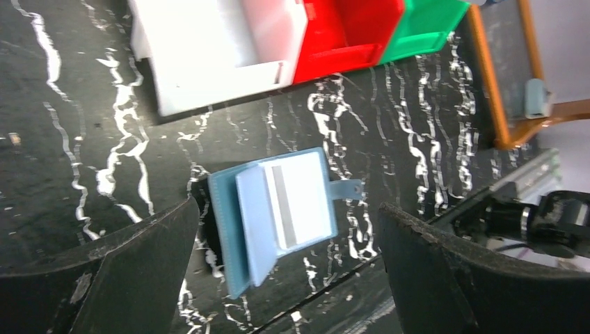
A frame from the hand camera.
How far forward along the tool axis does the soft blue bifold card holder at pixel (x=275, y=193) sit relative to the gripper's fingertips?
9.3 centimetres
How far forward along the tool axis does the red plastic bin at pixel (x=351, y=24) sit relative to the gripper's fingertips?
26.0 centimetres
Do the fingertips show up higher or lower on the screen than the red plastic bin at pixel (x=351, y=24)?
lower
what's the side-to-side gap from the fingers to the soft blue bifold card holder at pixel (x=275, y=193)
1.1 centimetres left
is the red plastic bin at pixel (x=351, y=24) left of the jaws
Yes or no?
no
